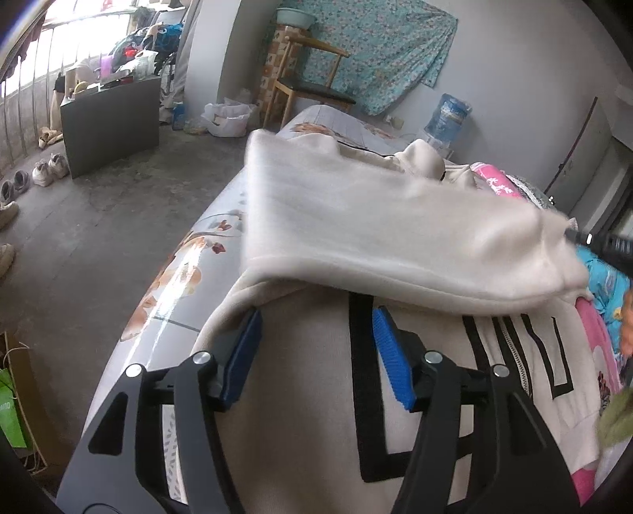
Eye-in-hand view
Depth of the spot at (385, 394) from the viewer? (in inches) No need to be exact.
4 in
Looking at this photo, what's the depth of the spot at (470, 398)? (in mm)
59 mm
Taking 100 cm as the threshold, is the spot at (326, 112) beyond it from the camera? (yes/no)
no
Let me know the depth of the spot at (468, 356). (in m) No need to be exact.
0.14 m
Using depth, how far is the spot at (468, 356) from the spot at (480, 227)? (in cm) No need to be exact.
12 cm
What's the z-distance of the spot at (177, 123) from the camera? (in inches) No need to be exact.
47 in
